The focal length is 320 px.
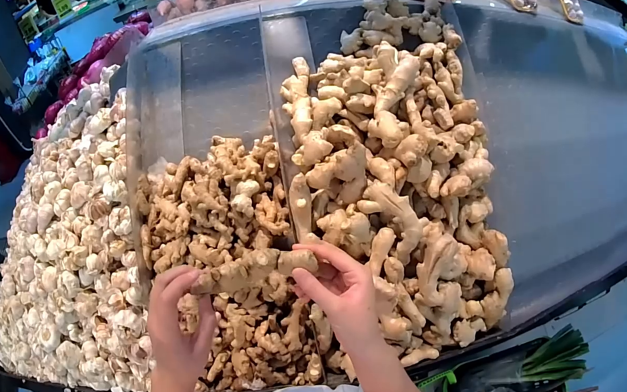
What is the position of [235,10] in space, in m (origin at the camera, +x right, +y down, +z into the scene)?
(-0.196, -0.448, 0.667)

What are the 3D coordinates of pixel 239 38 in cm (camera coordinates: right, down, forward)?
(-16.7, -34.8, 63.6)

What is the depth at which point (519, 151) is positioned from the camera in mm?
632

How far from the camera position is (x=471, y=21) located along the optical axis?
2.149ft

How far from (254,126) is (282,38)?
0.206 metres

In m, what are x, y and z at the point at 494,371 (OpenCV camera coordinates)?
(0.719, 0.710, 0.996)

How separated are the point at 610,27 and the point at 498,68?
814 millimetres

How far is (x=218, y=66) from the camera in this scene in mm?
636

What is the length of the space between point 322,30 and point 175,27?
362 mm

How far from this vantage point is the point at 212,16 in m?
0.663

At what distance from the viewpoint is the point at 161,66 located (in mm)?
620

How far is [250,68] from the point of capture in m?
0.646

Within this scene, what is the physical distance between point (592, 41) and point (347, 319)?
115.4 centimetres

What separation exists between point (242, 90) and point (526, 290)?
0.783m

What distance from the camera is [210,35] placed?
24.71 inches

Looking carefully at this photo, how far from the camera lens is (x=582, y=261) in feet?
1.942

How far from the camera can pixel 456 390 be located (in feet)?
2.771

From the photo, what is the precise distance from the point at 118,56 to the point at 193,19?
0.237 metres
